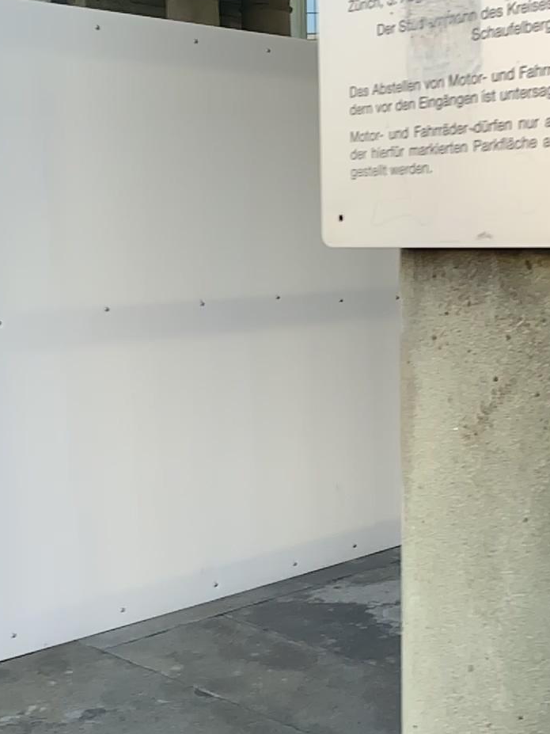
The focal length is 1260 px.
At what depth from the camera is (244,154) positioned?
473cm

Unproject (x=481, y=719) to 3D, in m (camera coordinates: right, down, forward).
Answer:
(0.25, 0.42, 1.48)

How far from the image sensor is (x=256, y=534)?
4.88m

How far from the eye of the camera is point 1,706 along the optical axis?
3682mm

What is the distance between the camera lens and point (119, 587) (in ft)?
14.6

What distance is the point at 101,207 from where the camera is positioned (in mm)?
4290

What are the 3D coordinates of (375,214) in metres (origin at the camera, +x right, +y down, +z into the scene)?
(0.12, -0.18, 1.47)

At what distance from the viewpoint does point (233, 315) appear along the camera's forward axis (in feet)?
15.5

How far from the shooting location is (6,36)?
13.1 feet

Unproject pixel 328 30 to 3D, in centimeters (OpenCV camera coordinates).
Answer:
(6, -41, 153)

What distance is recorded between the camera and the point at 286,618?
4487 millimetres

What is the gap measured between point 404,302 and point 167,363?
3.11 meters

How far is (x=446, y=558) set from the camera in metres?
1.48
